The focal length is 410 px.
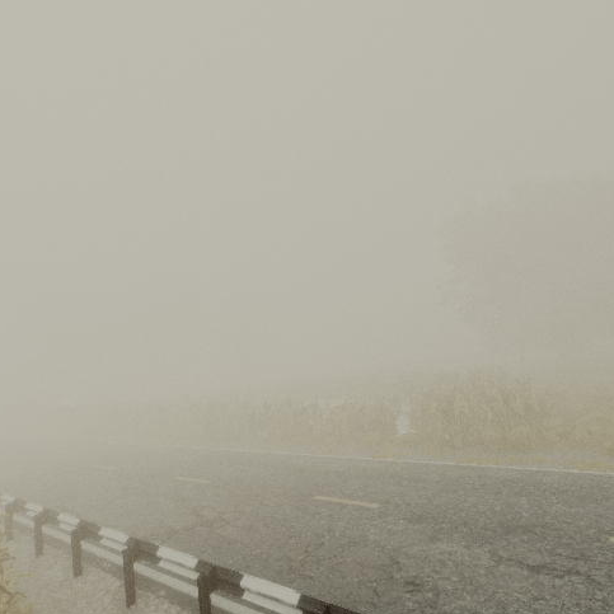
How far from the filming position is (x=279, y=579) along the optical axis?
635 centimetres

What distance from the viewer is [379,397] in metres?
28.7

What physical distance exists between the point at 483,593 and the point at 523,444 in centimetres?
799

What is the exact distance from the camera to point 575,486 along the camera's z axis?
812 centimetres

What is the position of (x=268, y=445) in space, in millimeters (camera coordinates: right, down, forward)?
(-1615, 6081, 17776)

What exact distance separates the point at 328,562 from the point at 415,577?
1.48 m

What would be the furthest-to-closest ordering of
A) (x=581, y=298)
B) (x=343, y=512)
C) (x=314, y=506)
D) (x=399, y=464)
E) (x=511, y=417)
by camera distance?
(x=581, y=298), (x=511, y=417), (x=399, y=464), (x=314, y=506), (x=343, y=512)

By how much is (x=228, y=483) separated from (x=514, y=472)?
7689 millimetres

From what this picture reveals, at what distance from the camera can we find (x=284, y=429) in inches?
776

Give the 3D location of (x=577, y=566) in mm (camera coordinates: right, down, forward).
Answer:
(3745, 3591, 5332)

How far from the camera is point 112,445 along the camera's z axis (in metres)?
22.4

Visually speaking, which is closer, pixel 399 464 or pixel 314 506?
pixel 314 506

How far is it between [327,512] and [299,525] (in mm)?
718

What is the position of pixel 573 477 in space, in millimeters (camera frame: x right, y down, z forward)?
(5994, 3835, 8693)

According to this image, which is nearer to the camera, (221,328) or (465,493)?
(465,493)

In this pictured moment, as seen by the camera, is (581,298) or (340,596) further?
(581,298)

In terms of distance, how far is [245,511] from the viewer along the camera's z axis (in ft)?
30.6

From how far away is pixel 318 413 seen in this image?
58.1 feet

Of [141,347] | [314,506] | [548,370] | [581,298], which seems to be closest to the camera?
[314,506]
